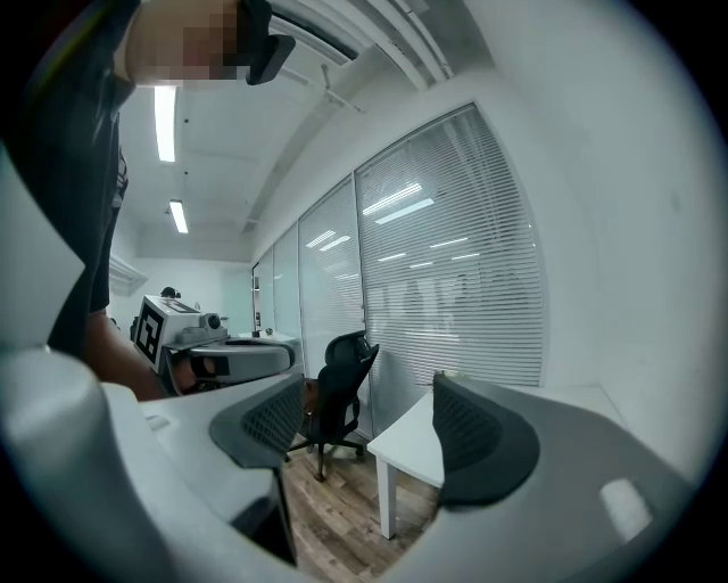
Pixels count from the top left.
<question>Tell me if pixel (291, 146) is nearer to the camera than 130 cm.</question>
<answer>No</answer>
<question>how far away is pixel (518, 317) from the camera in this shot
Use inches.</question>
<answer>26.2 in from the camera.</answer>
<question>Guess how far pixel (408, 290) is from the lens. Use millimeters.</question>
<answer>Somewhere near 1124 mm.</answer>
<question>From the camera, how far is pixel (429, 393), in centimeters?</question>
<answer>I'd say 74.1 cm.</answer>
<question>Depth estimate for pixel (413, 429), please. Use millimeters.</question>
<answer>It's 519 mm away.</answer>
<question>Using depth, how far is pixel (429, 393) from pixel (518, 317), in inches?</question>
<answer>They're about 22.6 in apart.</answer>
